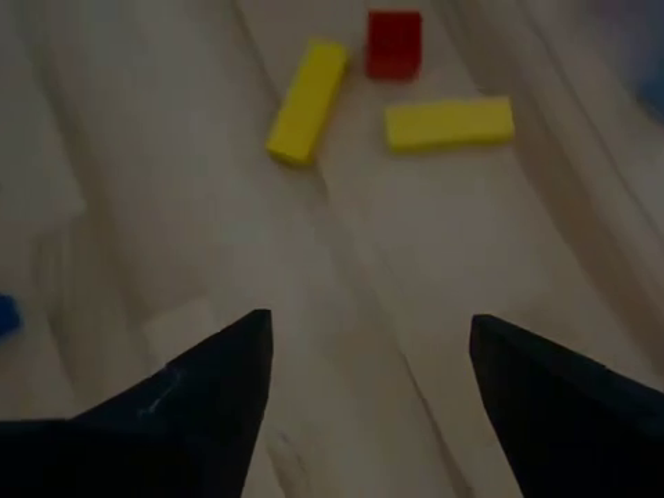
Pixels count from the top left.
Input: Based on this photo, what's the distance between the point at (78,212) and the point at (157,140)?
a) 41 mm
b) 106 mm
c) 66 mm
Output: c)
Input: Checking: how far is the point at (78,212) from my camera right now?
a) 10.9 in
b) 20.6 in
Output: a)
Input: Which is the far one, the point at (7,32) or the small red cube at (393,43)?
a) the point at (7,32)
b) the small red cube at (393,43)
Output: a)
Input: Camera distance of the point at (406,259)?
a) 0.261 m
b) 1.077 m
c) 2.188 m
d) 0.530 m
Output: a)
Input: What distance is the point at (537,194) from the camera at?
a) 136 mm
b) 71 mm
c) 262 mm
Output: c)
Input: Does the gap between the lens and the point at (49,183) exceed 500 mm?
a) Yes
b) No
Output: b)
